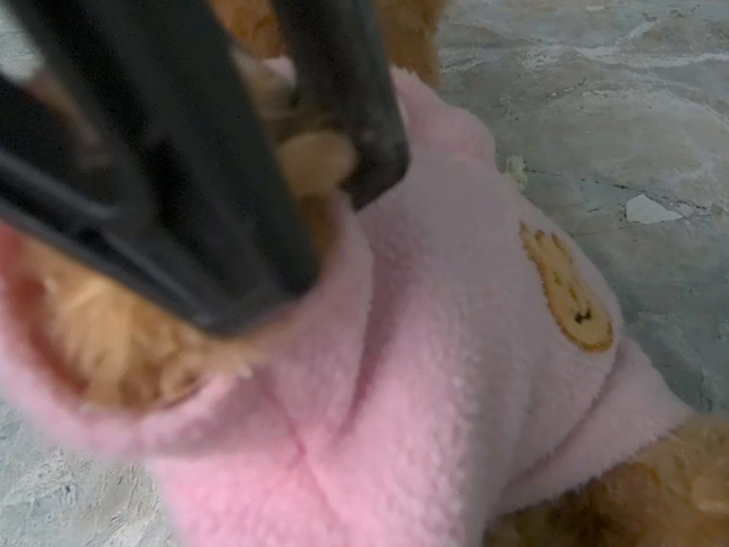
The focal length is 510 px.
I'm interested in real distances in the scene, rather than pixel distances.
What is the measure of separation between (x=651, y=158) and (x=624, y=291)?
0.227ft

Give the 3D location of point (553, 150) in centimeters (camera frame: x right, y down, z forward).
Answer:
(9.0, -5.4, 22.9)

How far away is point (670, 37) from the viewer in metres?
0.253

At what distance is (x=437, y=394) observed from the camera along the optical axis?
6.9 cm

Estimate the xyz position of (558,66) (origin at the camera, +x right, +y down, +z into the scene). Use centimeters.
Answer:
(10.5, -10.4, 25.8)

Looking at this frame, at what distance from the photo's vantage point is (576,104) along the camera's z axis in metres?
0.241

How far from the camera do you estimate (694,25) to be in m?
0.254

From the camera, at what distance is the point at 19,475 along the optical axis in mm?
202

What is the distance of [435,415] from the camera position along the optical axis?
0.067 meters

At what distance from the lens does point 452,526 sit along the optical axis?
0.207ft

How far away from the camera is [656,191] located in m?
0.205

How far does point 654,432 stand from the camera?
105mm

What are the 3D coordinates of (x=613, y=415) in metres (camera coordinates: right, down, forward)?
(0.052, 0.027, 0.103)
